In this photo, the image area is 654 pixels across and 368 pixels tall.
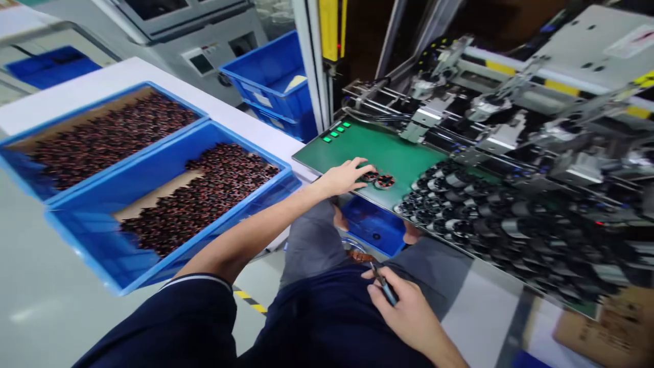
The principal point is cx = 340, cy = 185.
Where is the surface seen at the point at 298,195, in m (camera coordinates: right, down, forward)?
(-0.092, 0.028, 0.350)

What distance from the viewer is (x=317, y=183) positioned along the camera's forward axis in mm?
371

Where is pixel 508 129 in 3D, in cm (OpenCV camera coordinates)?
(38.7, -17.3, 36.9)

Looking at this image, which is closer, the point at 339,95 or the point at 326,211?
the point at 326,211

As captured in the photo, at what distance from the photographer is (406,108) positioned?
1.735 feet

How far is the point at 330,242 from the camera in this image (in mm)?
513

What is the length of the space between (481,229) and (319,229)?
16.04 inches

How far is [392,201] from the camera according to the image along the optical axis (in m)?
0.473

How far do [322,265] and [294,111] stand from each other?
754 millimetres

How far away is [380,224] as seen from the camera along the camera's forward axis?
47.46 inches

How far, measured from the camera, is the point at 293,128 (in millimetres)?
787

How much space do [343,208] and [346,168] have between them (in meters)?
0.902

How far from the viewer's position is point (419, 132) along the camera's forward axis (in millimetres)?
455

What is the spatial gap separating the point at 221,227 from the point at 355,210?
0.960 m

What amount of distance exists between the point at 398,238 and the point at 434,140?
939 mm

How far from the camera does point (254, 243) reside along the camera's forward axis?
290 mm

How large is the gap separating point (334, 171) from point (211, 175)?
1.338ft

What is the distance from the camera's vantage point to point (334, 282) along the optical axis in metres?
0.403

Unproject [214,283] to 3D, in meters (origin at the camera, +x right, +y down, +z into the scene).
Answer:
(-0.183, 0.189, 0.232)
